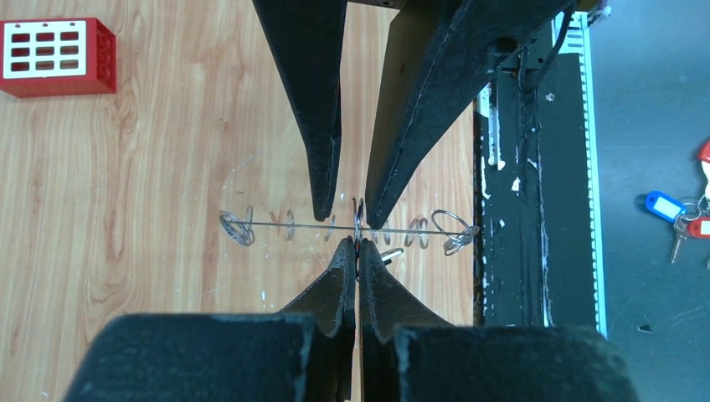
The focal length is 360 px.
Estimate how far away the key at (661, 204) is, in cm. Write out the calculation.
Actual size ≈ 4.2 cm
Edge pixels: (646, 196), (680, 215)
Size in the image = √((680 − 646)² + (215 − 196)²) = 39 px
Depth = focal length × actual size / size in the image = 360 × 4.2 / 39 = 38.8 cm
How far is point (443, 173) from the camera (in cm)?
38.2
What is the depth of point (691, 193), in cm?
39.3
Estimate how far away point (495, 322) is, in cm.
36.8
